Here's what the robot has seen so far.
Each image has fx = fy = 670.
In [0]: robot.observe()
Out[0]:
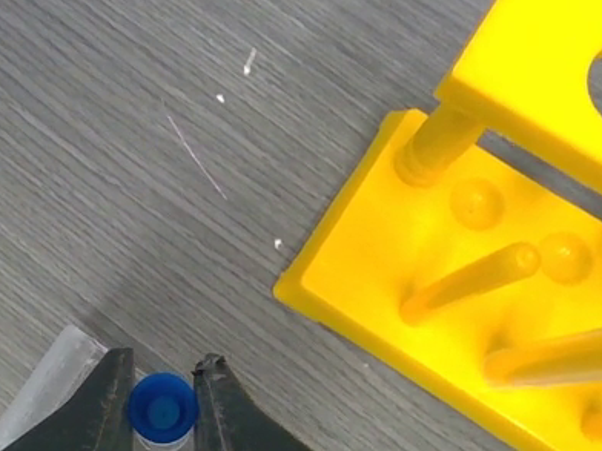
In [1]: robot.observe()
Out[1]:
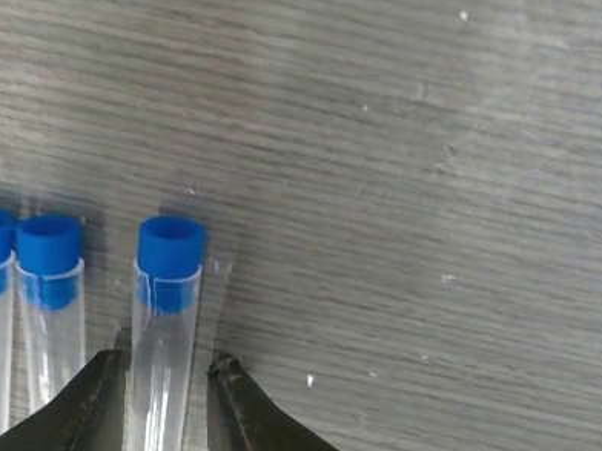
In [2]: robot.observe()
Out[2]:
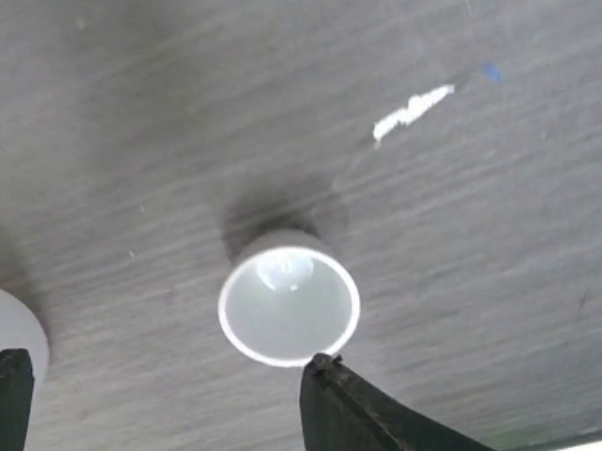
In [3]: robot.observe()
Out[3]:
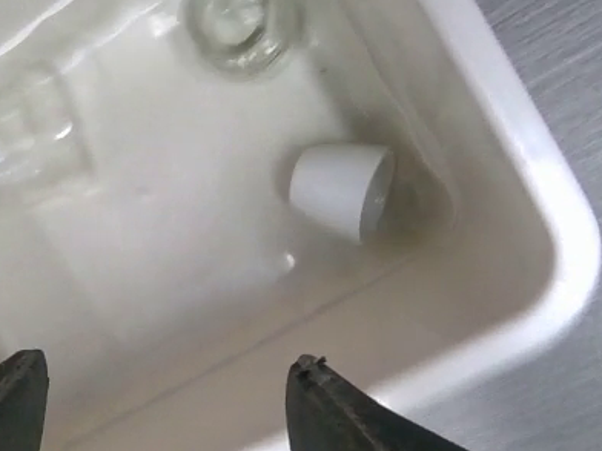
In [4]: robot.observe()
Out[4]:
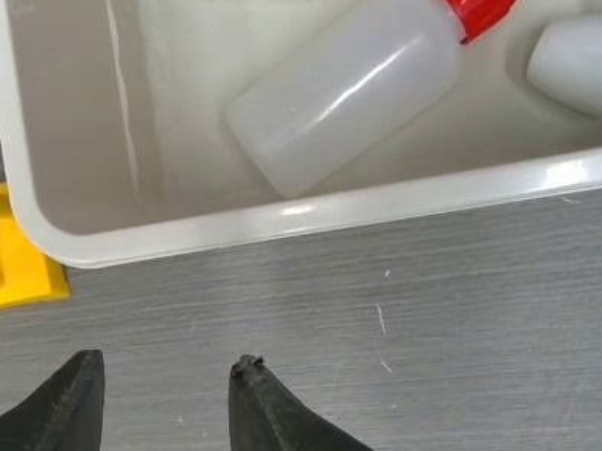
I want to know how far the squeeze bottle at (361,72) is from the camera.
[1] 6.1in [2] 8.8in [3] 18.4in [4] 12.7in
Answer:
4
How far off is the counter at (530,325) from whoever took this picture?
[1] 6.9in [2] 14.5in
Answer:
2
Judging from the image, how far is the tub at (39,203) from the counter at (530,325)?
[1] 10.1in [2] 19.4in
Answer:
1
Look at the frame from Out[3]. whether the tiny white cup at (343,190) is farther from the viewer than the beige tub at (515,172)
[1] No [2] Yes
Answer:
2
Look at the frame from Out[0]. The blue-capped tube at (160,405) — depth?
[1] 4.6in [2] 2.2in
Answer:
1
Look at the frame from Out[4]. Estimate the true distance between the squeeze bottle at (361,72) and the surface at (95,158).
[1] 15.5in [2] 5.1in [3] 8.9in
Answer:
2
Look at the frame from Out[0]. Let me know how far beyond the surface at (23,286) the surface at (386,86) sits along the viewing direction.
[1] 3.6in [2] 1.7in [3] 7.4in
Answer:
2
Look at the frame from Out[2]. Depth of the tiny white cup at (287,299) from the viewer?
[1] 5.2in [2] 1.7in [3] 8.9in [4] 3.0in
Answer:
3
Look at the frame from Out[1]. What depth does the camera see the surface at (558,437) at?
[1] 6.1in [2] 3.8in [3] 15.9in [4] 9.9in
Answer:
1
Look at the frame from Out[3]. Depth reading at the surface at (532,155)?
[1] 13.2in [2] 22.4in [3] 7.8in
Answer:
3
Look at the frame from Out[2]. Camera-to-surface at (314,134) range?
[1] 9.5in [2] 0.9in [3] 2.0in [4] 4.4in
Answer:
1
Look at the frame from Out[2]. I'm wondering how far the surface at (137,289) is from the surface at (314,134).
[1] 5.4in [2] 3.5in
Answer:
2
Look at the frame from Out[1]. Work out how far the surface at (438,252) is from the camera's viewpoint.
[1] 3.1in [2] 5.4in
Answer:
2
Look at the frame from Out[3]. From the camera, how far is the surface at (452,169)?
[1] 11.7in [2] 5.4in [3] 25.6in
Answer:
1
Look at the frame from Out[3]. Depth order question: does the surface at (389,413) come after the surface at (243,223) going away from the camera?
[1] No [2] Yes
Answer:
1
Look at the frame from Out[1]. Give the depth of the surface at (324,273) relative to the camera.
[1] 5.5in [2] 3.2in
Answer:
1
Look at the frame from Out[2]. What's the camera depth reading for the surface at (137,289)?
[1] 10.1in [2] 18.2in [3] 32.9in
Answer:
1
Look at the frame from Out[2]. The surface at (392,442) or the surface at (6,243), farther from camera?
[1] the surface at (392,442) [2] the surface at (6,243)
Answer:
2
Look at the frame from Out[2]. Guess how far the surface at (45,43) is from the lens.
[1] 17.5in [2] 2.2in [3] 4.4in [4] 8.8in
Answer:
4
